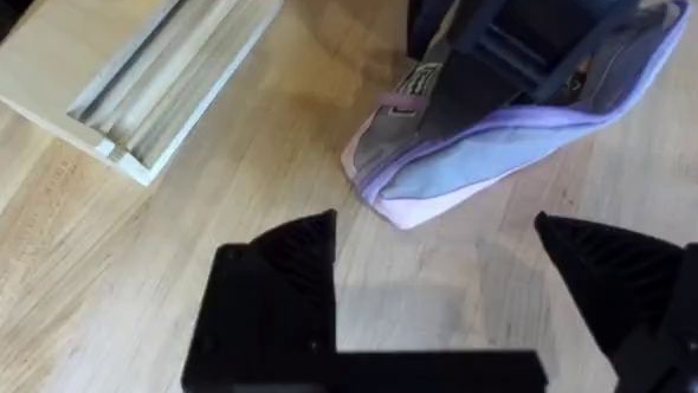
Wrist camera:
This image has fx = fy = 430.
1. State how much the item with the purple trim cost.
I can't tell its price from a photo.
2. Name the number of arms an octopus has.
Eight
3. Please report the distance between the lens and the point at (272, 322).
around 0.139 metres
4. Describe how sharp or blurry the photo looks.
Somewhat blurry and soft
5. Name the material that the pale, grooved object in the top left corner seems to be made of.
Wood
